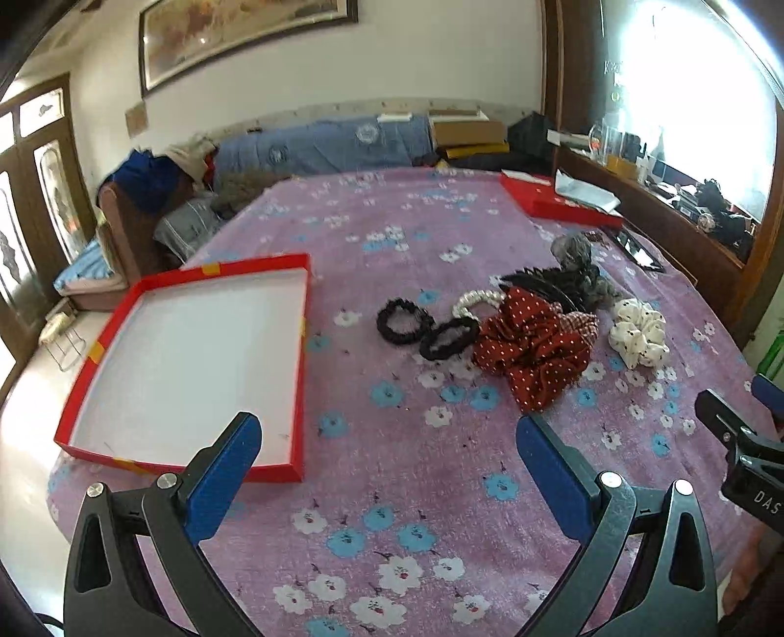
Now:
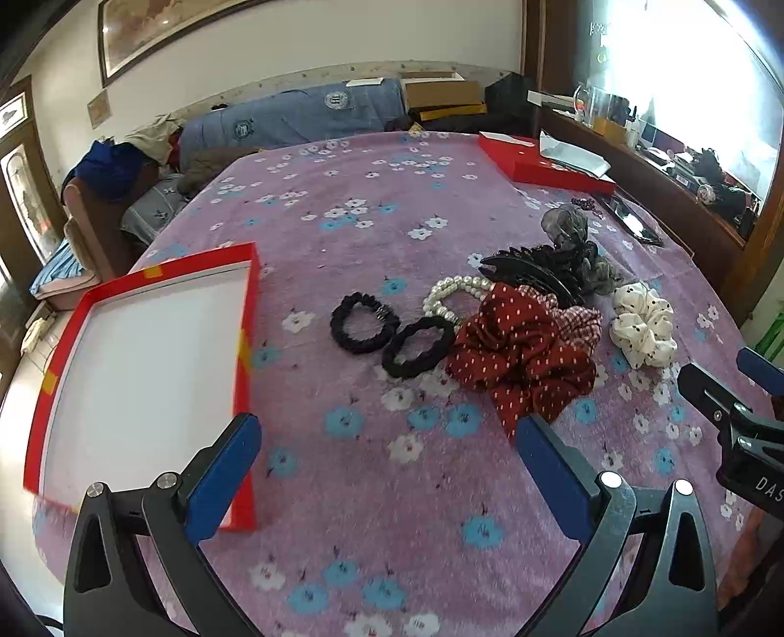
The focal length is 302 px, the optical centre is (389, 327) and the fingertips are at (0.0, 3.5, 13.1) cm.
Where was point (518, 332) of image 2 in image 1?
[528, 325]
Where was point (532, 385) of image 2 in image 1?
[540, 363]
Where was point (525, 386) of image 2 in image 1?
[534, 366]
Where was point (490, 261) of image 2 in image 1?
[507, 278]
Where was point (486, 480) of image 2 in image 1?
[504, 445]
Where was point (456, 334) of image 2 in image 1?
[480, 328]
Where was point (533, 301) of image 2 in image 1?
[540, 301]
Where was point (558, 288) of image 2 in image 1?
[563, 299]
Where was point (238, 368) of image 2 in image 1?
[301, 346]
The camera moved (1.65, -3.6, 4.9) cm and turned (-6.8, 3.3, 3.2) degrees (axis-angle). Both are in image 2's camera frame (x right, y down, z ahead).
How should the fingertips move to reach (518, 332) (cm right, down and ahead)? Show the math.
Match in image 1: (528, 325)
Lens distortion: small
Corrected for the turn = (528, 325) rotated by (6.8, -3.3, -3.2) degrees = (507, 282)
Parallax in y = 282 − 332 = -50 px
Pixels from centre = 282 − 327 = -45 px
Depth = (focal length × move down − pixels from centre × move ahead) ÷ parallax = (302 × (-3.6) − (-45) × 4.9) ÷ (-50) = (-1087.2 − (-220.5)) ÷ (-50) = -866.7 ÷ (-50) = 17.3 cm
Right of the camera ≈ 7.9 cm
Down from the camera ≈ 0.3 cm
Offset = (right, down, depth) − fingertips = (7.9, 0.3, 17.3) − (0.0, 3.5, 13.1) = (7.9, -3.2, 4.2) cm
Between the fingers? no
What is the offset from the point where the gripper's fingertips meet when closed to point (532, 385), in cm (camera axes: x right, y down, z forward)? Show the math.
Match in image 1: (540, 363)
Lens distortion: small
Corrected for the turn = (540, 363) rotated by (6.8, -3.3, -3.2) degrees = (519, 319)
Parallax in y = 319 − 385 = -66 px
Pixels from centre = 319 − 327 = -8 px
Depth = (focal length × move down − pixels from centre × move ahead) ÷ parallax = (302 × (-3.6) − (-8) × 4.9) ÷ (-66) = (-1087.2 − (-39.2)) ÷ (-66) = -1048 ÷ (-66) = 15.9 cm
Right of the camera ≈ 8.3 cm
Down from the camera ≈ 3.4 cm
Offset = (right, down, depth) − fingertips = (8.3, 3.4, 15.9) − (0.0, 3.5, 13.1) = (8.3, -0.1, 2.8) cm
Between the fingers? no
